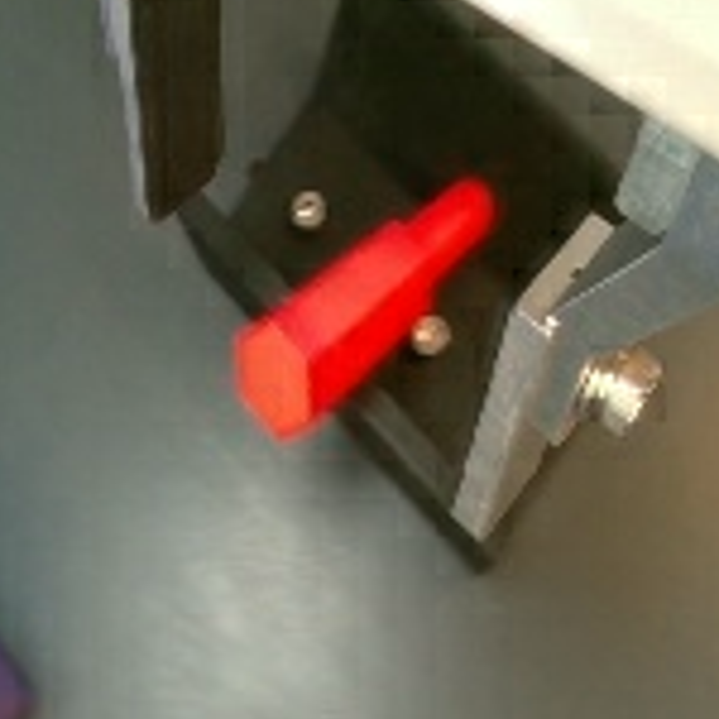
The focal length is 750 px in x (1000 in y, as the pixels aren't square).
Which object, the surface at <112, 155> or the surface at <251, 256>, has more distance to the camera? the surface at <112, 155>
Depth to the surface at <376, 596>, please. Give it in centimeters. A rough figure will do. 24 centimeters
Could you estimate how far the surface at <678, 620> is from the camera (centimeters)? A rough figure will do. 23 centimeters
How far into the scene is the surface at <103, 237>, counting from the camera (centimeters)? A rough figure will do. 26 centimeters
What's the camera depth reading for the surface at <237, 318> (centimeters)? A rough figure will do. 26 centimeters
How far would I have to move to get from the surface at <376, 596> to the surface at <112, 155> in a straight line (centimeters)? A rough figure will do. 15 centimeters
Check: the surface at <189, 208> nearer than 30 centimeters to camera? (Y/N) Y
